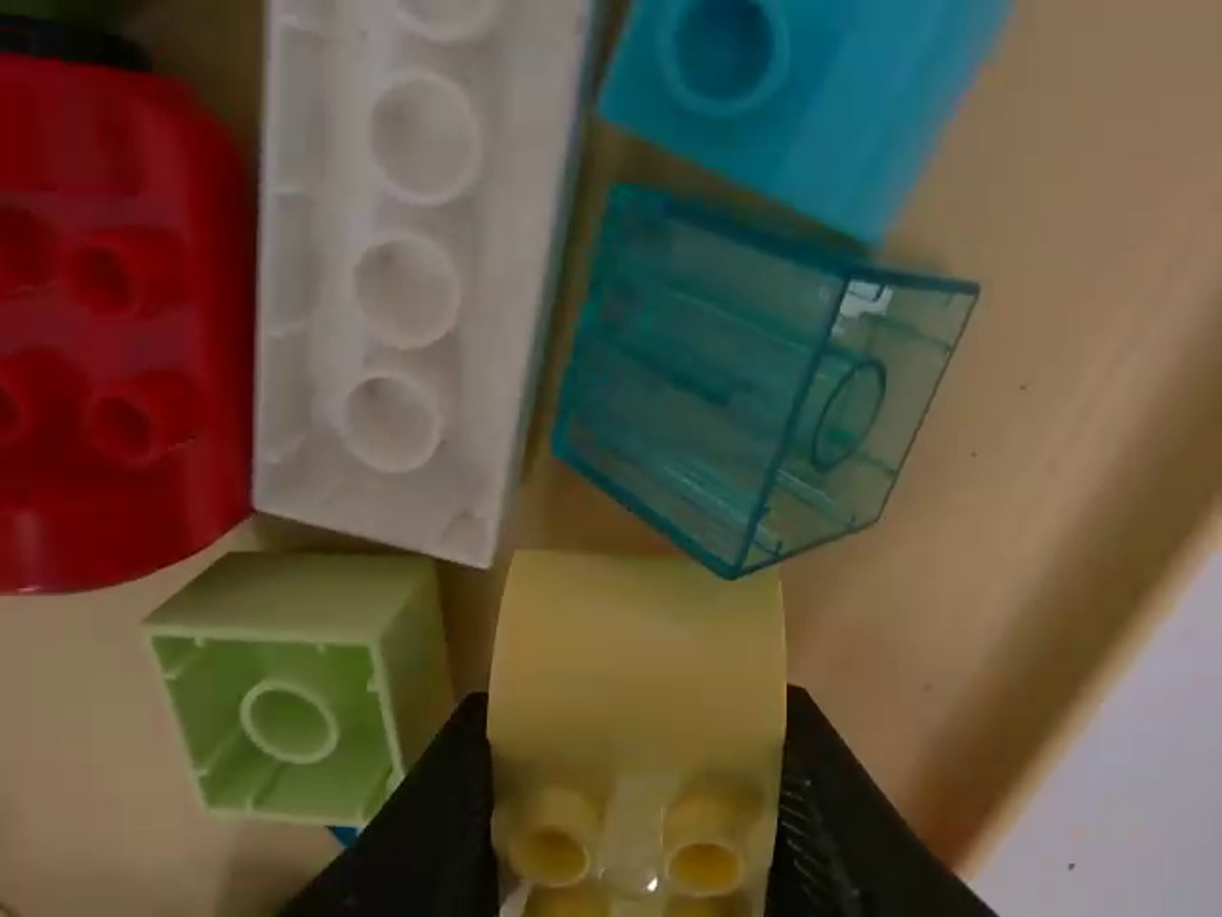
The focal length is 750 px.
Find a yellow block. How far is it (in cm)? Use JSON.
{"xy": [636, 660], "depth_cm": 7.9}
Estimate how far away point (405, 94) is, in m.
0.074
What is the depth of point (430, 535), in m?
0.093
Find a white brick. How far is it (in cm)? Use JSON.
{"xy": [398, 268], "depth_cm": 8.2}
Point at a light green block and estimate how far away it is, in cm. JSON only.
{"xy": [306, 698], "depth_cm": 9.4}
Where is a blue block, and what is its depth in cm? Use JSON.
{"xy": [802, 86], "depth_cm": 5.7}
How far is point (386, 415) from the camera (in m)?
0.089
